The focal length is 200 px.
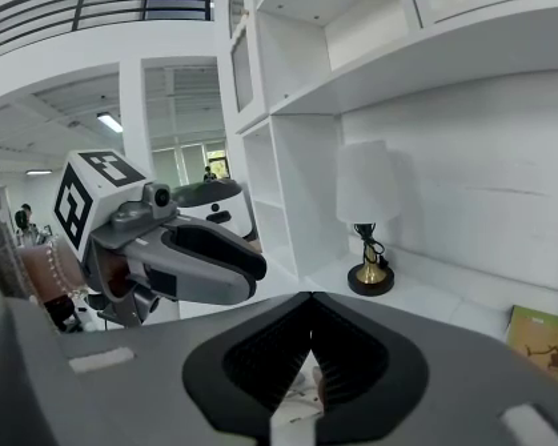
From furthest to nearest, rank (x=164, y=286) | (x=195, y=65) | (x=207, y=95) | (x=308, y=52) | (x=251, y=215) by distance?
(x=207, y=95)
(x=195, y=65)
(x=251, y=215)
(x=308, y=52)
(x=164, y=286)

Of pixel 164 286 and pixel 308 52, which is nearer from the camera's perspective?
pixel 164 286

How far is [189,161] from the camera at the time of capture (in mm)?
4019

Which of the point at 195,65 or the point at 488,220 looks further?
the point at 195,65

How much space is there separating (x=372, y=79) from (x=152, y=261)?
0.378 meters

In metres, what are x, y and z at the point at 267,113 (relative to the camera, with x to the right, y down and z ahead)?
(-0.038, -0.278, 0.477)

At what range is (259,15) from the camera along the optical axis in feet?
1.279

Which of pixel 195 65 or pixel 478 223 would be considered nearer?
pixel 478 223

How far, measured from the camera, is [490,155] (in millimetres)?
246

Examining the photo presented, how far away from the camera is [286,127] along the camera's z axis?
0.503 meters

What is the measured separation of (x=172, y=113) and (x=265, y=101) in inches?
146.23

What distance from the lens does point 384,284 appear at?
0.470m

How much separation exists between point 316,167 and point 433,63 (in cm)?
40.7

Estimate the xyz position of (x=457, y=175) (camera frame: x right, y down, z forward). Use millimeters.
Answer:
(383, -96, 323)

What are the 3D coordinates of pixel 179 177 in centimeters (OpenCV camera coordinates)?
(-207.4, -88.2, 399.3)

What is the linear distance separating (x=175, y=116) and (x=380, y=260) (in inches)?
163.11

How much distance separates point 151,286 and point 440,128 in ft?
1.769

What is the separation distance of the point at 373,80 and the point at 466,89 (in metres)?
0.212

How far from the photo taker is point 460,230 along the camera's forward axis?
351mm

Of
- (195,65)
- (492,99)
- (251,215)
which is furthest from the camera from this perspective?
(195,65)

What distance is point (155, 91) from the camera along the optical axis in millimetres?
2314

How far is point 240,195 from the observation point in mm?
1415

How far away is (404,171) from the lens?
1.446 ft
